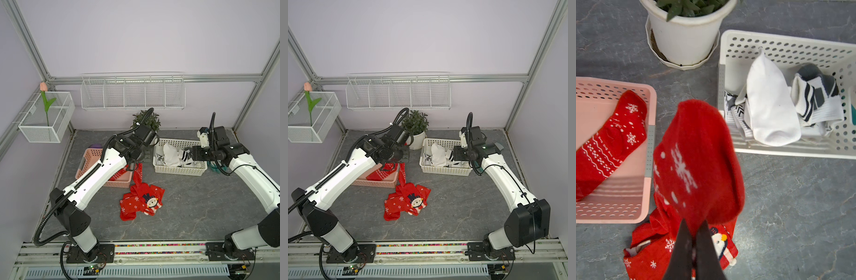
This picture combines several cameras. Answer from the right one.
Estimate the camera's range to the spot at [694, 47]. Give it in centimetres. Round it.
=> Roughly 29 centimetres from the viewpoint.
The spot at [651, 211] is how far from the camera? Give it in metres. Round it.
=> Looks like 0.30 metres.
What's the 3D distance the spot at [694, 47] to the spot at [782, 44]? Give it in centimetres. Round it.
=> That's roughly 18 centimetres.
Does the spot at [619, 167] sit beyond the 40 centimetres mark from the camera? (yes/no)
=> No
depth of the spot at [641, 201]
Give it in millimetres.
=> The spot at [641, 201] sits about 293 millimetres away.
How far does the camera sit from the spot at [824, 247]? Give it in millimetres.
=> Somewhere near 388 millimetres.
